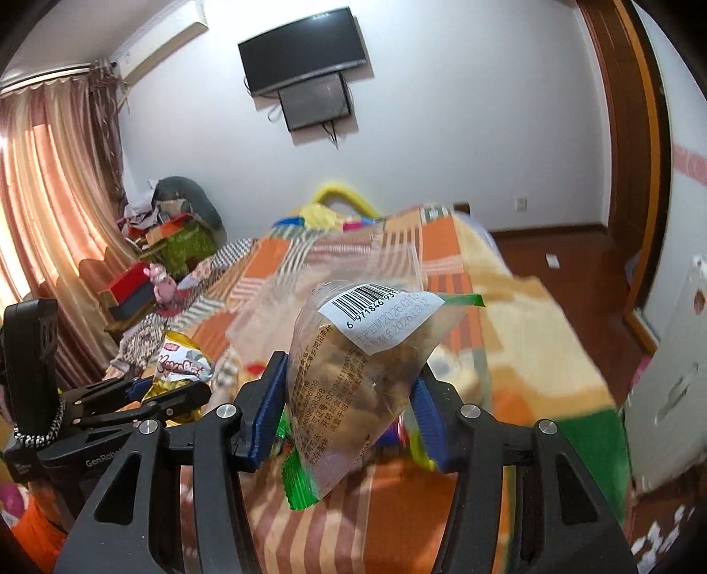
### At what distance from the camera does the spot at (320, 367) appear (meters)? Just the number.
0.09

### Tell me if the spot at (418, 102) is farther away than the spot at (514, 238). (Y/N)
N

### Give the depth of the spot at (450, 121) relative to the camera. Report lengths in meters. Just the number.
1.31

